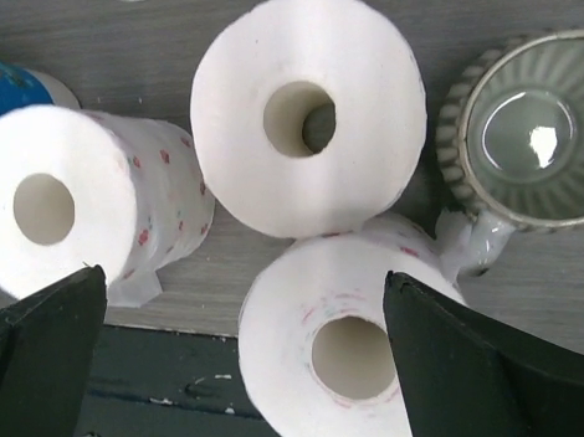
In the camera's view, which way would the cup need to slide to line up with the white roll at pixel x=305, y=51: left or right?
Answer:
left
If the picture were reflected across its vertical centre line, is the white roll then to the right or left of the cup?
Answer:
right
